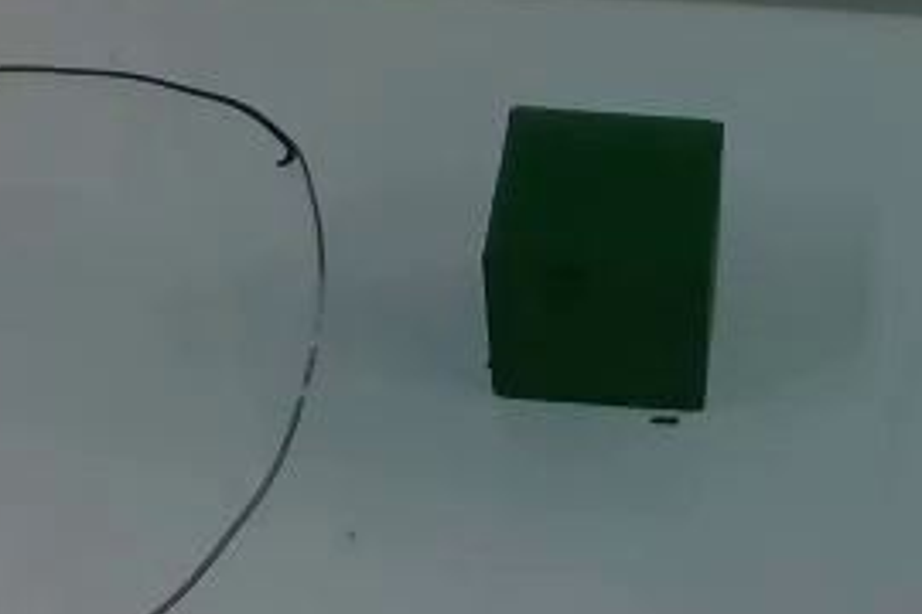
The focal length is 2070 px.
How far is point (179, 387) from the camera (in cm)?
49.5
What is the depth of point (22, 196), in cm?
53.9
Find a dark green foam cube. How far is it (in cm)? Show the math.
Pixel: (599, 257)
Edges: (589, 400), (611, 114)
Size in the image = sqrt((611 - 589)**2 + (400 - 114)**2) = 287 px
Physical size ~ 6.6 cm
Depth = focal length * physical size / size in the image = 2070 * 6.6 / 287 = 47.6 cm
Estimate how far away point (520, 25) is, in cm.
58.4
